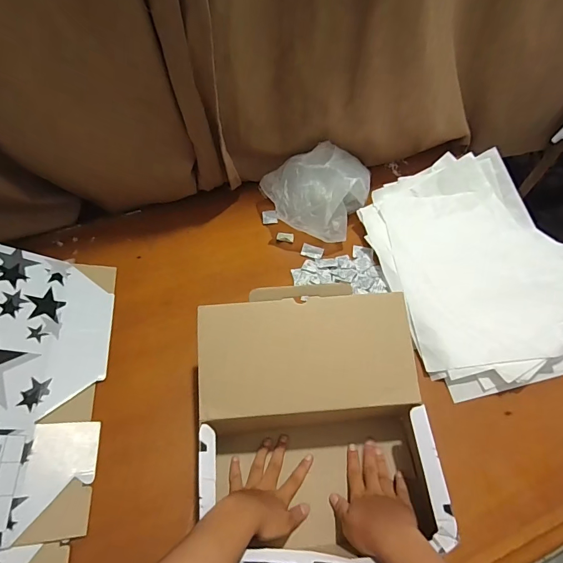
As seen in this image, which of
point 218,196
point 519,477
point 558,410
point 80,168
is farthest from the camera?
point 218,196

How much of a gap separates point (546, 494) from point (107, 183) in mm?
843

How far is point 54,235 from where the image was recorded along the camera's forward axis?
747 mm

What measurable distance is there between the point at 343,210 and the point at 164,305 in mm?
369

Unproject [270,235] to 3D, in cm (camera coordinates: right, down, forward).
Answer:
(-2.2, -9.2, 76.0)

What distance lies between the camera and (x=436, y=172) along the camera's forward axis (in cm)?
75.4

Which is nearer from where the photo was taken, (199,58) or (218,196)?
(199,58)

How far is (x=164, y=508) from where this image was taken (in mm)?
532

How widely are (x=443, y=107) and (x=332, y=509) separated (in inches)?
28.46

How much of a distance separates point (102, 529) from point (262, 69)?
2.292 feet

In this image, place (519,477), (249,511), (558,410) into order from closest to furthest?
1. (249,511)
2. (519,477)
3. (558,410)

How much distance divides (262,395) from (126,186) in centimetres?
46.9

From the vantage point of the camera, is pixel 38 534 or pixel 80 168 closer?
pixel 38 534

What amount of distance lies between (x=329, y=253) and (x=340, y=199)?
111 millimetres

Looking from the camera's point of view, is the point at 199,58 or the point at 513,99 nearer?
the point at 199,58

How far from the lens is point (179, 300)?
2.220 feet

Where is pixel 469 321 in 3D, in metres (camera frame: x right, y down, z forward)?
(0.314, 0.067, 0.637)

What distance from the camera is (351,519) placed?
17.63 inches

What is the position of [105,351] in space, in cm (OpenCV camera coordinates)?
(-28.5, 11.3, 62.0)

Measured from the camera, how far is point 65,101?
21.61 inches

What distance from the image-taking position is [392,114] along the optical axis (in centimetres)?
70.7

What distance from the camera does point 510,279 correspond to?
680 millimetres

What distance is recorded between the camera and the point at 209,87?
0.54 metres
